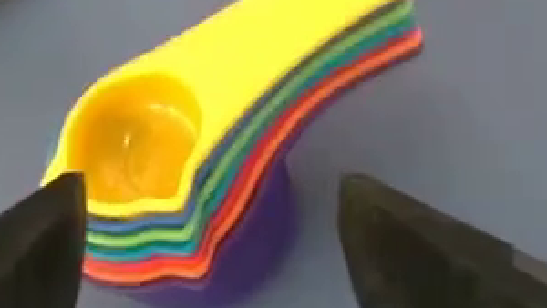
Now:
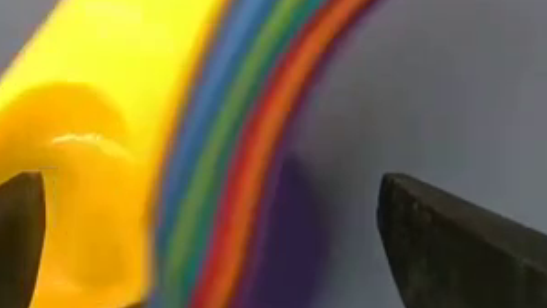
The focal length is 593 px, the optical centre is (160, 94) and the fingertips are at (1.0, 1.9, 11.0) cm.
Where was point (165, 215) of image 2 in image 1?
[205, 170]
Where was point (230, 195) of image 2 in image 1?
[246, 170]
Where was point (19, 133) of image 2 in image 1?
[128, 97]
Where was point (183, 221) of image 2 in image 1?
[214, 176]
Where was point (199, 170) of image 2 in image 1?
[235, 155]
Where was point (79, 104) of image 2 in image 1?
[172, 90]
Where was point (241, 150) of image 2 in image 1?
[260, 145]
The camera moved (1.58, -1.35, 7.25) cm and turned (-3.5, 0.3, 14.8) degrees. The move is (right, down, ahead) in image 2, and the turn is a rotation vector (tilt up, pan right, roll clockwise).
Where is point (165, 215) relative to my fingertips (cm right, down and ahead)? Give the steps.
In image 1: (205, 170)
Lens distortion: small
Without the rotation = (205, 170) rotated by (3.5, -0.3, -14.8) degrees = (215, 120)
Parallax in y = 120 - 215 = -95 px
Pixels from centre = 120 - 94 = 26 px
Depth = (focal length * move down - pixels from centre * move ahead) / parallax = (593 * (-1.35) - 26 * 7.25) / (-95) = (-800.55 - 188.5) / (-95) = -989.05 / (-95) = 10.4 cm
Right of the camera = (x - centre x) * depth / focal length = (165 - 160) * 10.4 / 593 = 0.1 cm
Down from the camera = (y - centre y) * depth / focal length = (215 - 94) * 10.4 / 593 = 2.1 cm
Offset = (right, down, depth) - fingertips = (0.1, 2.1, 10.4) - (1.0, 1.9, 11.0) = (-0.9, 0.2, -0.6) cm
Between the fingers? yes
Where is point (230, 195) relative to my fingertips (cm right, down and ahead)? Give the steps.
In image 1: (246, 170)
Lens distortion: small
Without the rotation = (246, 170) rotated by (3.5, -0.3, -14.8) degrees = (254, 110)
Parallax in y = 110 - 195 = -85 px
Pixels from centre = 110 - 94 = 16 px
Depth = (focal length * move down - pixels from centre * move ahead) / parallax = (593 * (-1.35) - 16 * 7.25) / (-85) = (-800.55 - 116) / (-85) = -916.55 / (-85) = 10.8 cm
Right of the camera = (x - centre x) * depth / focal length = (230 - 160) * 10.8 / 593 = 1.3 cm
Down from the camera = (y - centre y) * depth / focal length = (195 - 94) * 10.8 / 593 = 1.8 cm
Offset = (right, down, depth) - fingertips = (1.3, 1.8, 10.8) - (1.0, 1.9, 11.0) = (0.3, -0.1, -0.2) cm
Between the fingers? yes
